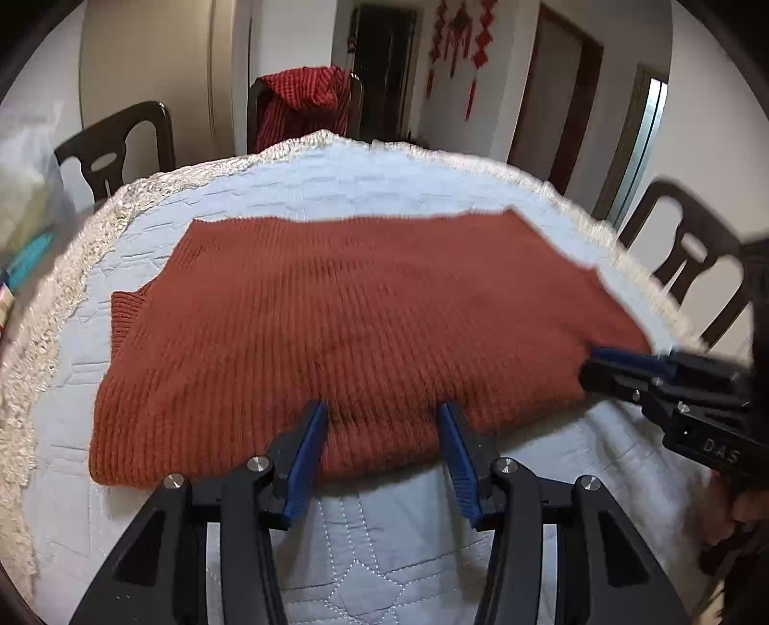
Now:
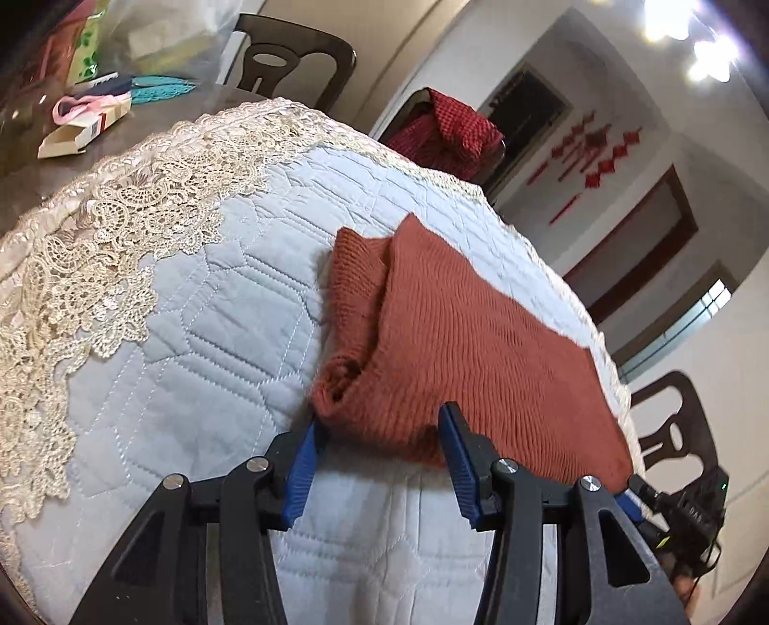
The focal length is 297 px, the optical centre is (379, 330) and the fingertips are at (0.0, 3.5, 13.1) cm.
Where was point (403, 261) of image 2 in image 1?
[163, 285]
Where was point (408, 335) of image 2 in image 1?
[144, 364]
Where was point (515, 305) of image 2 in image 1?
[362, 221]
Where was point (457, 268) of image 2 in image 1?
[252, 237]
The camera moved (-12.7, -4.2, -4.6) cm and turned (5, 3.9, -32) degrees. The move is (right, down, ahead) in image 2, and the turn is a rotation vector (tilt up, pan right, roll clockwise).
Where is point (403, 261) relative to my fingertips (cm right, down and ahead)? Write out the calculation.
Same point in image 1: (163, 285)
Lens distortion: too large to triangulate
Depth ≈ 18.6 cm
Right of the camera = (x − centre x) × depth ÷ focal length = (403 − 379) × 18.6 ÷ 297 = 1.5 cm
Down from the camera = (y − centre y) × depth ÷ focal length = (261 − 330) × 18.6 ÷ 297 = -4.3 cm
Offset = (right, down, depth) − fingertips = (1.5, -4.3, 18.6) − (0.0, 3.5, 13.1) = (1.5, -7.8, 5.5) cm
Between the fingers? no
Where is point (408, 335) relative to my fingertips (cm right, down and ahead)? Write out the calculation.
Same point in image 1: (144, 364)
Lens distortion: too large to triangulate
Depth ≈ 14.5 cm
Right of the camera = (x − centre x) × depth ÷ focal length = (408 − 379) × 14.5 ÷ 297 = 1.4 cm
Down from the camera = (y − centre y) × depth ÷ focal length = (335 − 330) × 14.5 ÷ 297 = 0.2 cm
Offset = (right, down, depth) − fingertips = (1.4, 0.2, 14.5) − (0.0, 3.5, 13.1) = (1.4, -3.3, 1.4) cm
Between the fingers? no
